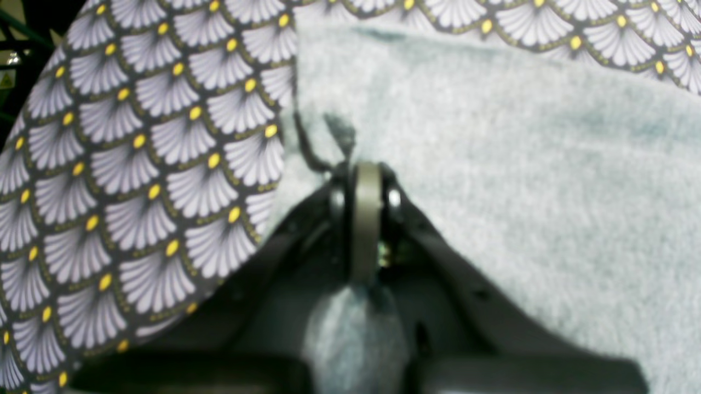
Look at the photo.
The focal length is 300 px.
Tell me how far into the scene the T-shirt near (493, 192) sits, measured from the camera. I need it in cm. Leave out the unit. 12
Which is at less depth: the surface at (193, 303) or the surface at (253, 62)? surface at (193, 303)
which one closer to camera, the surface at (501, 373) or the surface at (224, 219)? surface at (501, 373)
How far is the T-shirt near (493, 192) located from the surface at (224, 219), in cm? Leave out the unit. 11
What distance separates the surface at (507, 136) from the camera, in cm? Leave out the unit. 13
Is distance camera to the surface at (108, 247) smaller than 17 centimeters? Yes or no? yes
what depth is the surface at (375, 86) at
I need it in cm. Leave out the unit. 13
Calculate the distance from the surface at (501, 373) to the surface at (507, 136). I need it in cm. Leave out the unit. 11
